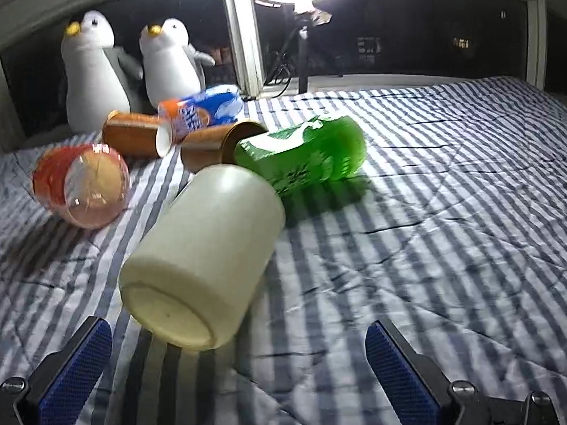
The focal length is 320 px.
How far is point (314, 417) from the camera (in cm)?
14.1
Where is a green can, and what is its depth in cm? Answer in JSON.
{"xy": [302, 154], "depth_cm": 27.3}
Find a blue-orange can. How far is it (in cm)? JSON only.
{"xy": [199, 112], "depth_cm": 46.6}
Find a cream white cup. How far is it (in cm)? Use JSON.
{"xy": [202, 257], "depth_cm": 15.0}
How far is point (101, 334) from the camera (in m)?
0.11
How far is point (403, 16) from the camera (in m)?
0.59
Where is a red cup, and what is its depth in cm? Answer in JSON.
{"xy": [81, 184], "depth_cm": 28.2}
